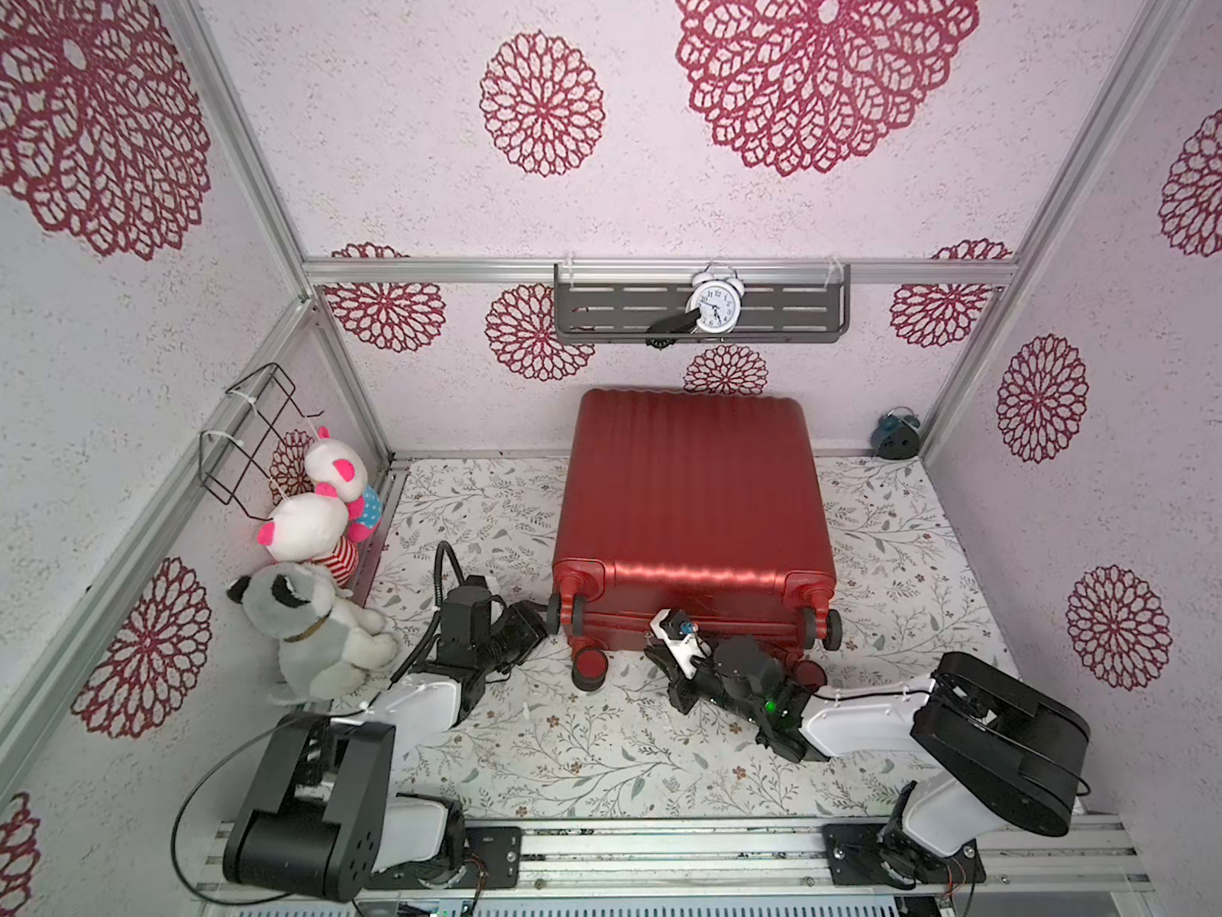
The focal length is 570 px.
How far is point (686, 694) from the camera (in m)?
0.77
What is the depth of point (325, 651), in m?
0.85
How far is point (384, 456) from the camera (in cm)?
125.1
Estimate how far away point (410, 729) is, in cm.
54.5
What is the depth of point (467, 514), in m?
1.14
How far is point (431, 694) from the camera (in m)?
0.60
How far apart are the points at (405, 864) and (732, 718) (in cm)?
48.2
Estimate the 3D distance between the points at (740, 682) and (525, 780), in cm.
36.9
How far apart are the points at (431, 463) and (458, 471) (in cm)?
6.5
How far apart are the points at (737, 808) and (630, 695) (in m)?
0.22
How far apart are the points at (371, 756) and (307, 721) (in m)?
0.07
